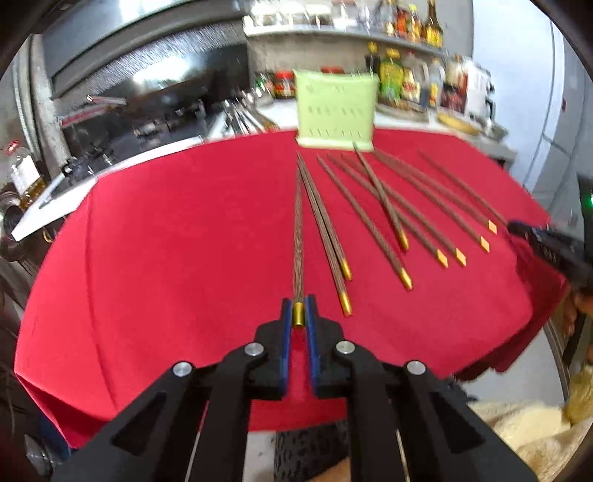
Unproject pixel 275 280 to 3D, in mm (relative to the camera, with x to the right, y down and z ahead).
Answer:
(-17, 26, 198)

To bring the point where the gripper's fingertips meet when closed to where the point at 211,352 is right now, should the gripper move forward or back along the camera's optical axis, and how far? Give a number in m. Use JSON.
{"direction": "forward", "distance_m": 0.025}

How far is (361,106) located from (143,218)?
38.2cm

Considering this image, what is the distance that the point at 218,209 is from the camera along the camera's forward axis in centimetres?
26.8

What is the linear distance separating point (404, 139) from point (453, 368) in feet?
1.486

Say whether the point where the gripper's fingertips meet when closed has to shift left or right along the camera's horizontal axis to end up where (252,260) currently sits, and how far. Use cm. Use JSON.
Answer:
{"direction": "left", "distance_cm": 4.0}

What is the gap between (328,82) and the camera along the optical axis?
0.959 feet

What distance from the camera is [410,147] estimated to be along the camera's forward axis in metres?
0.391

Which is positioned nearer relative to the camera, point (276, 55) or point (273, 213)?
point (273, 213)

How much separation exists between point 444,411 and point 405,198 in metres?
0.274

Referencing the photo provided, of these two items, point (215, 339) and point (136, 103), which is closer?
point (215, 339)

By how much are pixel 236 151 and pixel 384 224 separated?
0.965 feet

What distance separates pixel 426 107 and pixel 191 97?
889 mm

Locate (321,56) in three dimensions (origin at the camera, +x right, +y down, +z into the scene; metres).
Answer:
(0.100, -0.739, 0.638)

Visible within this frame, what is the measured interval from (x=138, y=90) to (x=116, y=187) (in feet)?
1.974

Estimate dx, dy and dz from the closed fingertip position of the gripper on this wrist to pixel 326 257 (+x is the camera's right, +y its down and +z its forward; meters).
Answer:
(0.029, -0.028, 0.082)

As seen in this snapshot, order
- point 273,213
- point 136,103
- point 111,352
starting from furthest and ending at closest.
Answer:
point 136,103, point 273,213, point 111,352

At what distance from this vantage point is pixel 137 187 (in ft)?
1.090

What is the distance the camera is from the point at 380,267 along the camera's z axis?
20.2cm

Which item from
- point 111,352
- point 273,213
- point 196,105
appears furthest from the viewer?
point 196,105

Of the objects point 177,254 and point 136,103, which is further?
point 136,103

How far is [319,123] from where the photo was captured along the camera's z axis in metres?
0.355

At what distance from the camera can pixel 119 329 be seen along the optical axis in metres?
0.162

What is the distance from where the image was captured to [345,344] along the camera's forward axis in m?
0.079

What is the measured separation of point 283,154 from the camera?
1.185 feet

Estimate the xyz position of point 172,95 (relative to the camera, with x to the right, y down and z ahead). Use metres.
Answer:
(-0.317, -0.399, 0.425)

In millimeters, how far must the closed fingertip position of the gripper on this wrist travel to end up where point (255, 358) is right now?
59
